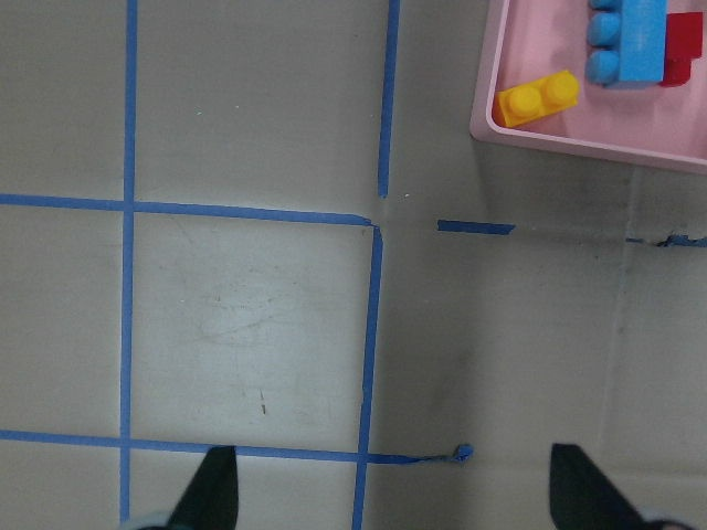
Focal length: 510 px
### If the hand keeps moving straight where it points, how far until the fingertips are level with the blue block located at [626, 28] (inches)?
around 12.0 inches

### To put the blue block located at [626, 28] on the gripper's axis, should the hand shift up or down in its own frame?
up

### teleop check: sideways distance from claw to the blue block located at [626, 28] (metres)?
0.217 metres right

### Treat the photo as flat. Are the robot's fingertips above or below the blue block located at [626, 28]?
below

